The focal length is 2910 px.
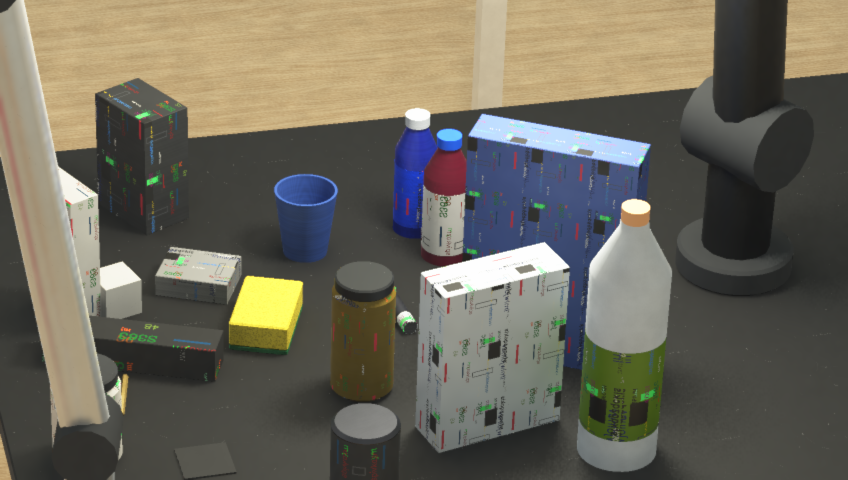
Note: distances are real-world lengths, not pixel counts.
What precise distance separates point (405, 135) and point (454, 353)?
473 millimetres

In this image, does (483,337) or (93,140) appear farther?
(93,140)

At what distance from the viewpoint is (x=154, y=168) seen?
3548 mm

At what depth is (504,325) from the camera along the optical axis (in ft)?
10.379

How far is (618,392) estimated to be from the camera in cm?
313.7

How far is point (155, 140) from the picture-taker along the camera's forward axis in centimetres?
352.9

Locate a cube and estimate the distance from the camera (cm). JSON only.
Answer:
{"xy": [120, 291], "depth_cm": 340.2}

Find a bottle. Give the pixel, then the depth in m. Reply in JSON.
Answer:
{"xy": [624, 346], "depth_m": 3.107}

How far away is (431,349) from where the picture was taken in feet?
10.387

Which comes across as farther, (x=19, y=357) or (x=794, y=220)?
(x=794, y=220)

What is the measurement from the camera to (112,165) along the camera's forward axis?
3.592 meters

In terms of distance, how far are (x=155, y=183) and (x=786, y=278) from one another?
0.777 m

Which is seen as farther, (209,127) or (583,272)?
(209,127)

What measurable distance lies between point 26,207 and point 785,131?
102.0cm

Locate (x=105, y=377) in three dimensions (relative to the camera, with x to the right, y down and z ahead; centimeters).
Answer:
(-34.0, 14.7, 311.3)

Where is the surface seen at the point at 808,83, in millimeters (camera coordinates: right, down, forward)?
(526, -214, 3987)

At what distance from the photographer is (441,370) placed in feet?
10.347

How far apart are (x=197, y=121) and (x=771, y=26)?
6.710ft

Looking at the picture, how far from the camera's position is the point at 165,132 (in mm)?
3535
